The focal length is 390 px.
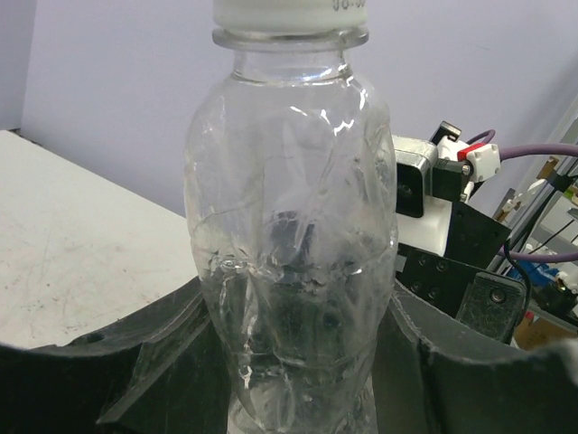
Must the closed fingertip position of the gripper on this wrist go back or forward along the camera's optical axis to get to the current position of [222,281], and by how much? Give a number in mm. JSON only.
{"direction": "back", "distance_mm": 59}

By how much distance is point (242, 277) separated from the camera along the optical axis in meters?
0.086

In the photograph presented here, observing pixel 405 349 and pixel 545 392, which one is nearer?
pixel 545 392

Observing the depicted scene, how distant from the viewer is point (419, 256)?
21.2cm

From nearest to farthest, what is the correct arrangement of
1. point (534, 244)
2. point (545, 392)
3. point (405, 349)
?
point (545, 392)
point (405, 349)
point (534, 244)

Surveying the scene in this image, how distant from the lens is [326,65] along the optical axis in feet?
0.262

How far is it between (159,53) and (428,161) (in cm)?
71.7

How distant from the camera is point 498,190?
79.7cm

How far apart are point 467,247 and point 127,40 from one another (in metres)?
0.769

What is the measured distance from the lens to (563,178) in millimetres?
657

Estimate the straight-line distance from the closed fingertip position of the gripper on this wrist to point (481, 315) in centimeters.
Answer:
11.0

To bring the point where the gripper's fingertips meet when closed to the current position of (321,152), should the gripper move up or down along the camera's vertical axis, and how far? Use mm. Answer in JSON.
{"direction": "up", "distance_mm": 32}

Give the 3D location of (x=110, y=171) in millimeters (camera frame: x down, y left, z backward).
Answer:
(-100, 391, -887)

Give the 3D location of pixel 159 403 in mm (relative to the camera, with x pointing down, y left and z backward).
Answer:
(33, 23, -69)

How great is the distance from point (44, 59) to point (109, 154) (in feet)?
0.721

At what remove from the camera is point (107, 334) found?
0.080m

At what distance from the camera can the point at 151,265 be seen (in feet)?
2.176

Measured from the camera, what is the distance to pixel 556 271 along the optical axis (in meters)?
1.301

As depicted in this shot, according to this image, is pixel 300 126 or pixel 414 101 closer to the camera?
pixel 300 126

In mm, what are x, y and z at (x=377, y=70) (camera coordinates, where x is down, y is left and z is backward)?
(-282, -173, -748)

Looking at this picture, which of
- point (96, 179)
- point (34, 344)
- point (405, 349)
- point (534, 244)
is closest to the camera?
point (405, 349)

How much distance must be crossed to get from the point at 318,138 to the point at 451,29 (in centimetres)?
76.4

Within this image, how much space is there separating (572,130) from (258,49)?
84.1 cm

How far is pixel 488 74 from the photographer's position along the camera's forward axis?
0.721 metres

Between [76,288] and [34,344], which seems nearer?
[34,344]

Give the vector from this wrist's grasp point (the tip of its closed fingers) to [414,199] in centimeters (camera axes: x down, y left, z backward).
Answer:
(-2.9, -6.6, -6.5)

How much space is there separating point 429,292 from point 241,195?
16.3 cm
